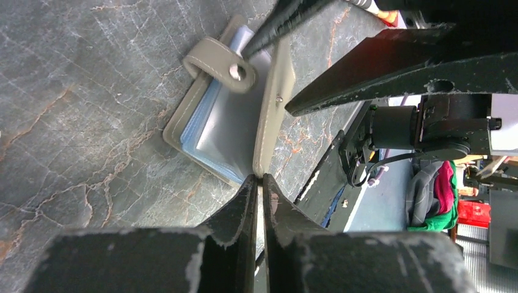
Looking at the picture, are the fingertips to the right or to the left of the card holder at column 222, row 128?
Options: left | right
Answer: right
To reach the strap at column 211, row 58, which vertical direction in the picture must the card holder at column 222, row 128 travel?
Options: down | up
Answer: up
If the robot moves its gripper to the left, does the gripper head away from the strap at column 211, row 58?
Options: No | Yes
Answer: No
Would the fingertips overshoot the strap at column 211, row 58 if the gripper advanced 3.2 centimeters?
Options: No | Yes
Answer: No
